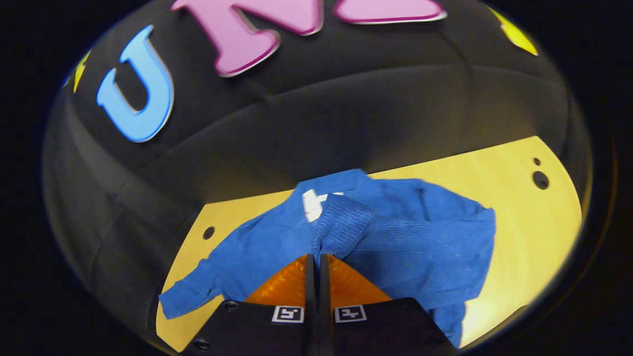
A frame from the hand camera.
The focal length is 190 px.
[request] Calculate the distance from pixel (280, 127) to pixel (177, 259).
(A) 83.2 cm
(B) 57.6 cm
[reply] (B) 57.6 cm
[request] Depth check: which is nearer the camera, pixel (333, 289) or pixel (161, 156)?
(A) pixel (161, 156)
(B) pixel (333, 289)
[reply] (B) pixel (333, 289)
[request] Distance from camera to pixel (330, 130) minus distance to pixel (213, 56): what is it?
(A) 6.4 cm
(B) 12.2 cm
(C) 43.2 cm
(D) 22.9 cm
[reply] (B) 12.2 cm
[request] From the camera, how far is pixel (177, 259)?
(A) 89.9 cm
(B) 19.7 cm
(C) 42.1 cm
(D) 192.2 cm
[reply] (C) 42.1 cm
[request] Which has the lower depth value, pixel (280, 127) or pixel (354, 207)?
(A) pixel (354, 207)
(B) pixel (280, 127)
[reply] (A) pixel (354, 207)
